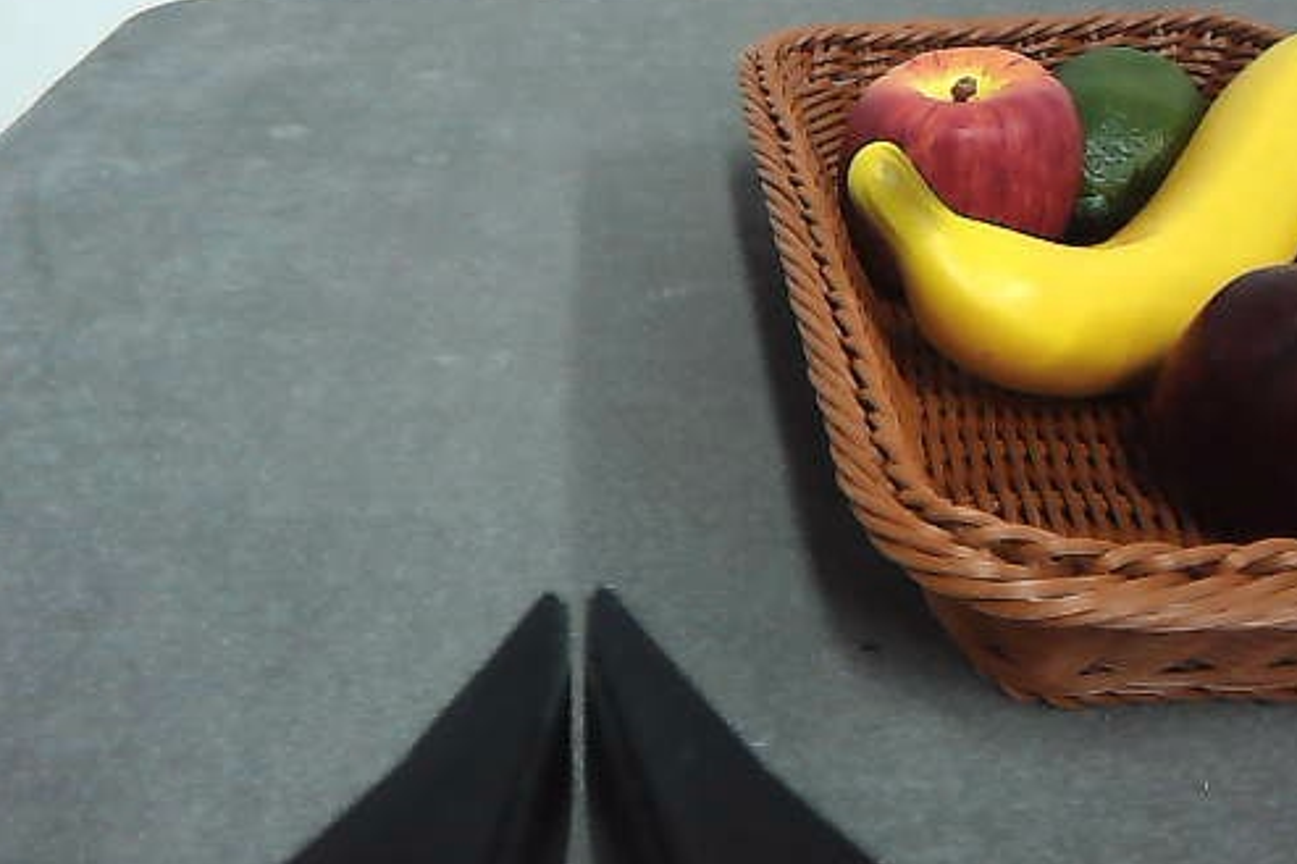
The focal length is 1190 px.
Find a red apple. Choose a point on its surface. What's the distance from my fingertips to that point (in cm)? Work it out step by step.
Where the fingertips would meet: at (588, 626), depth: about 12.3 cm
Red apple: at (983, 116), depth: about 33.5 cm
Ahead = object depth - fingertip depth = 33.5 - 12.3 = 21.2 cm
Right of the fingertips: about 11.2 cm
Down from the fingertips: about -9.2 cm
Distance = sqrt(ahead^2 + right^2 + down^2) = sqrt(21.2^2 + 11.2^2 + (-9.2)^2) = 25.7 cm
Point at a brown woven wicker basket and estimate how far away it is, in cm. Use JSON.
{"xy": [1080, 589], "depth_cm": 20.6}
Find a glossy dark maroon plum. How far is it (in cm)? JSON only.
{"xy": [1274, 403], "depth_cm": 24.7}
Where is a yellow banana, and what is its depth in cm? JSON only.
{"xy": [1046, 319], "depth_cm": 29.7}
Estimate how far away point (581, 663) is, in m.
0.269
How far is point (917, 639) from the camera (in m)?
0.272
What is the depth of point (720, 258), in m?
0.422
